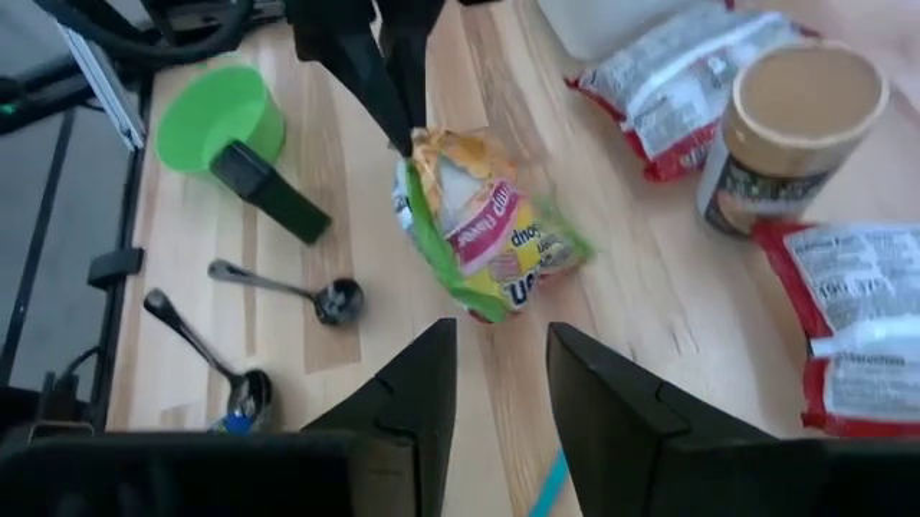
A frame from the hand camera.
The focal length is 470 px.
Input: does the tool need to go right to center on the paper cup at <810, 94>
(A) No
(B) Yes
Output: (B)
Input: In which lateral direction, left or right, does the packet at <844, 264> sit relative to the gripper?
(A) right
(B) left
Output: (A)
Input: How big a vertical shift, in the gripper frame, aims the gripper at the paper cup at <810, 94>?
(A) 0.05 meters up
(B) 0.05 meters down
Output: (A)
